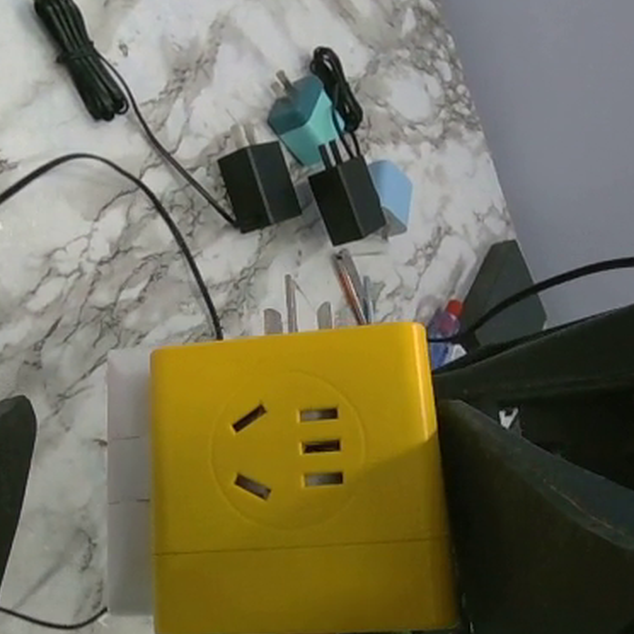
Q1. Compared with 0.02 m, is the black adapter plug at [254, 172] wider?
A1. yes

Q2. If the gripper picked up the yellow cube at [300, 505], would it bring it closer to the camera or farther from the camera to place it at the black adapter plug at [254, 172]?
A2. farther

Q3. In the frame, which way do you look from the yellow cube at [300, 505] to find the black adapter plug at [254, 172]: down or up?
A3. up

